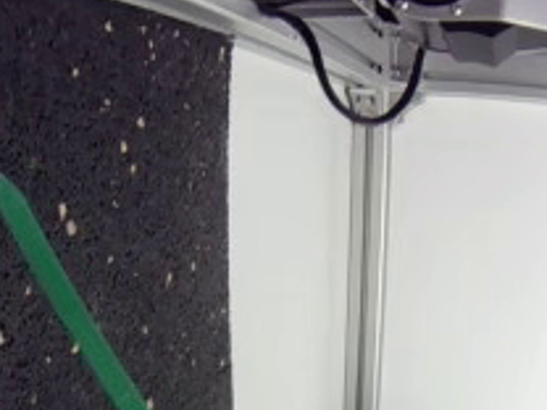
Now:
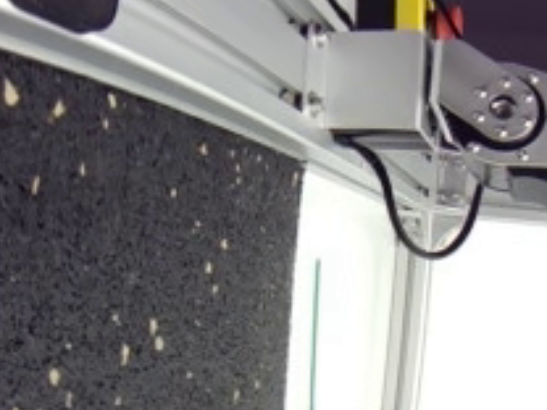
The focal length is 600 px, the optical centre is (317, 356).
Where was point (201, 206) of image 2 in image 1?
[109, 84]
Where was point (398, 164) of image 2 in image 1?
[337, 35]
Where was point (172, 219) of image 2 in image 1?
[75, 99]
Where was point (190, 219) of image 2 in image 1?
[97, 98]
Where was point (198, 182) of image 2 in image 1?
[104, 60]
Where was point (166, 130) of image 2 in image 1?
[62, 9]
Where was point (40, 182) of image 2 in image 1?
out of view
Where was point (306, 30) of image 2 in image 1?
out of view
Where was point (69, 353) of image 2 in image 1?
out of view
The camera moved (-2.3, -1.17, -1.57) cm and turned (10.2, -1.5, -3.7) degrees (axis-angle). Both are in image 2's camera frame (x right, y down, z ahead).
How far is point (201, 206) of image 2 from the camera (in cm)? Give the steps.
Match in image 1: (109, 84)
Lens distortion: too large to triangulate
Estimated depth ~ 25.6 cm
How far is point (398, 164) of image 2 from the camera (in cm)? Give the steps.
Match in image 1: (337, 35)
Lens distortion: too large to triangulate
Estimated depth ~ 50.5 cm
